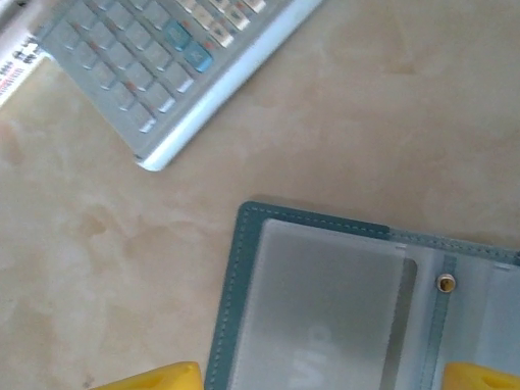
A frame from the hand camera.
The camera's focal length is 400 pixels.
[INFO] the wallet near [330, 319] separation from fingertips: 50 millimeters
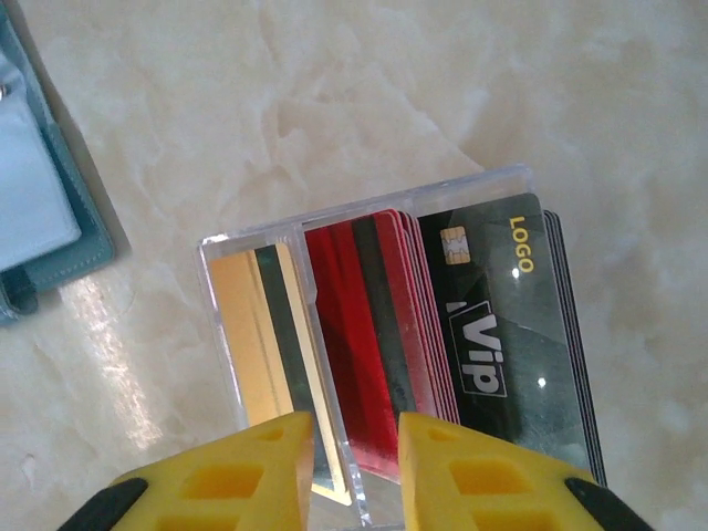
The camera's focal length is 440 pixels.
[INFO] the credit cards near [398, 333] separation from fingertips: 41 millimeters
